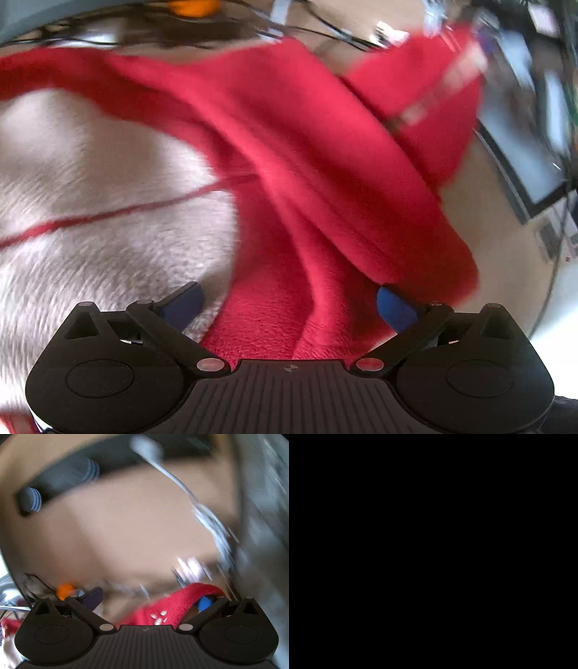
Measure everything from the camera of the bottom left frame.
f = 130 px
The picture puts the black power strip at (59, 481) at a depth of 18.7 cm.
Measured point to point, the case at (94, 598) and the black power strip at (59, 481) are 23.3 cm apart.
The distance from the camera to the case at (94, 598) is 10.6 cm.
